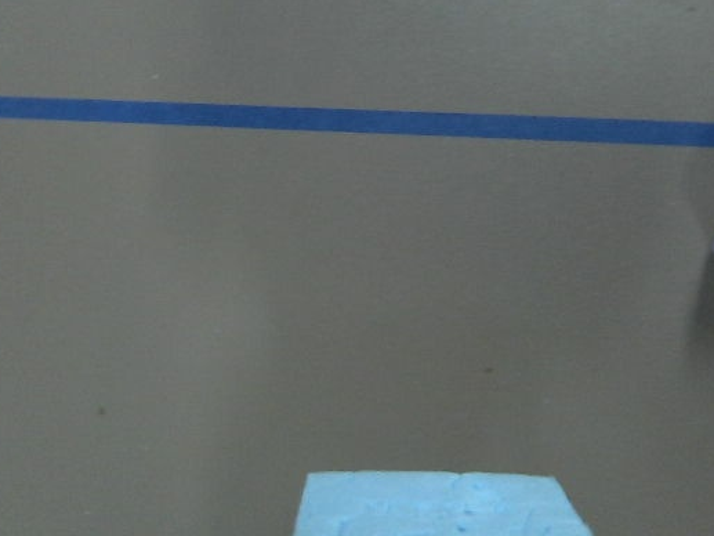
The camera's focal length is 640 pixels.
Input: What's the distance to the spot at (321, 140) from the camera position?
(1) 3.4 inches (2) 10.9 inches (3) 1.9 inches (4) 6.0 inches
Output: 2
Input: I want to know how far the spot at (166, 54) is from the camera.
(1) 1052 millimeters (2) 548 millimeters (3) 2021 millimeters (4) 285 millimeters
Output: 4
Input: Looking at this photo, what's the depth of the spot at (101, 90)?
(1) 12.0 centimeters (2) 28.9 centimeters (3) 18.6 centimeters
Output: 2
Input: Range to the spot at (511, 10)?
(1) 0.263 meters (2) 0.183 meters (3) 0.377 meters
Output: 1
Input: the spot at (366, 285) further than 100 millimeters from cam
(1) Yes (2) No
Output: 1
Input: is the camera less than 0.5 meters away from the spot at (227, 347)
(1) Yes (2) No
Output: 1
